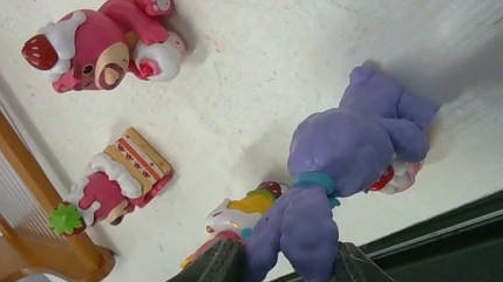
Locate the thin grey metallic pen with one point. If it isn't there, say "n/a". n/a
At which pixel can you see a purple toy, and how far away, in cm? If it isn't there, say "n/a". (342, 155), 14 cm
